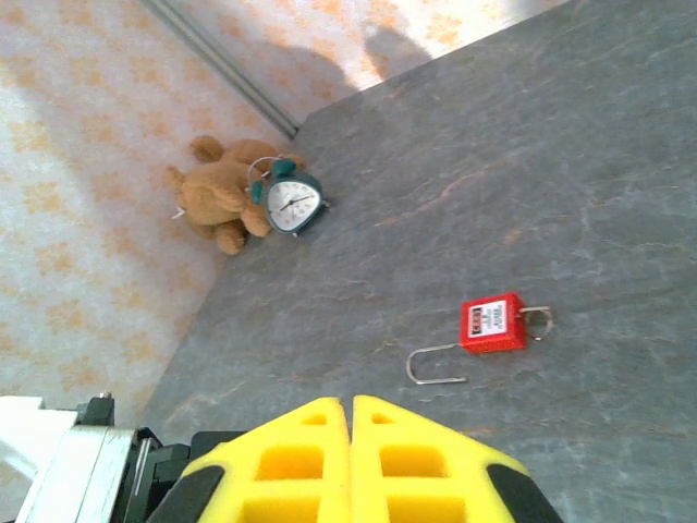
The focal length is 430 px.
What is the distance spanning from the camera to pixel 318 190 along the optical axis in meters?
0.61

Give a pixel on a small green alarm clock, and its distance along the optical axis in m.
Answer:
[293, 204], 0.610 m

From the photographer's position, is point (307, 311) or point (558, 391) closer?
point (558, 391)

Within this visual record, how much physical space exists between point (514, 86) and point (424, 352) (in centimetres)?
32.7

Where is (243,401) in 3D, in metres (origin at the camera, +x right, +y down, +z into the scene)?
(-0.131, 0.172, 0.508)

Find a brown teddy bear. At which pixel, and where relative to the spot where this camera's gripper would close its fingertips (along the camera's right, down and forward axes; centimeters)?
(223,195), offset (-20.3, -13.3, 57.5)

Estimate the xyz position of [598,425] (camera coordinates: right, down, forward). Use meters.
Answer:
(0.150, 0.102, 0.257)

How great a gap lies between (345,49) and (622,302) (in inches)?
23.79

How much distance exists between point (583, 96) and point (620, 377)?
281mm

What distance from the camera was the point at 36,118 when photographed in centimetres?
64.4

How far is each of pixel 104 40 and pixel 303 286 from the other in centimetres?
55.6

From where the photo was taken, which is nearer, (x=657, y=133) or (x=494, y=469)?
(x=494, y=469)

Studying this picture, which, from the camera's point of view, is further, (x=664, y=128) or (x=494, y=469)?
(x=664, y=128)

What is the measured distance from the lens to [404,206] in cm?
50.5

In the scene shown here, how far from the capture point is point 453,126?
0.53 metres

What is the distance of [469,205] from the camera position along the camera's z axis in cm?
43.3

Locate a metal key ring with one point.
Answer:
(535, 320)

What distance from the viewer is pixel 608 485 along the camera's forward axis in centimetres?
23.9

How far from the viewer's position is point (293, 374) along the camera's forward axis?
47.4cm

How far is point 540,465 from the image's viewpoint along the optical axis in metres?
0.27
